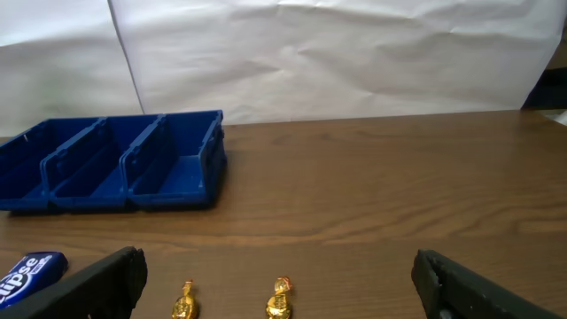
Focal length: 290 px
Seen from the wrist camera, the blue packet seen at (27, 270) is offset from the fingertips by 25cm left.
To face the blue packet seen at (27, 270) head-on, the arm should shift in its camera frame down.
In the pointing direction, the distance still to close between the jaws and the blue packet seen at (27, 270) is 12cm.
